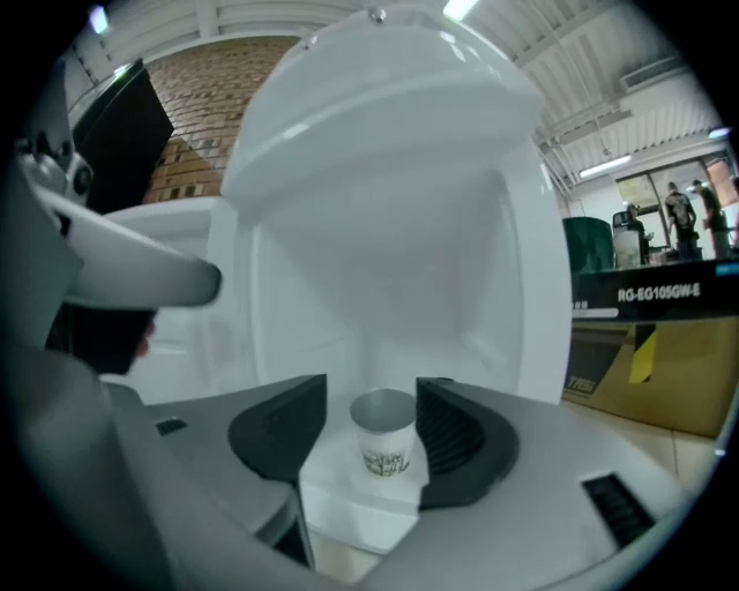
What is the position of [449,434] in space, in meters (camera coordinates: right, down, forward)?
(0.038, 0.069, 0.065)

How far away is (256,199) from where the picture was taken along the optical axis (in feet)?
0.533

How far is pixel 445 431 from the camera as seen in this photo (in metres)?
0.068

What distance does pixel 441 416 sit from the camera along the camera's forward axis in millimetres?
72

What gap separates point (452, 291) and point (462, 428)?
22.1 cm

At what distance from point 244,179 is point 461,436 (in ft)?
0.867

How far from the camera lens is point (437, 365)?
0.836 feet

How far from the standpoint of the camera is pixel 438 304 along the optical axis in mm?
260

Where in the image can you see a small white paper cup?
(383, 444)

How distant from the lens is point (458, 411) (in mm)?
61

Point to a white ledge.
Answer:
[348, 514]

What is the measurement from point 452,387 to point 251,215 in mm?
242

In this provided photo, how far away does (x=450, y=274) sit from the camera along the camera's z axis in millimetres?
253

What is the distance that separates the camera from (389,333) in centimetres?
28.4

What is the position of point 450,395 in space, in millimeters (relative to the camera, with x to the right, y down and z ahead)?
(39, 51, 73)
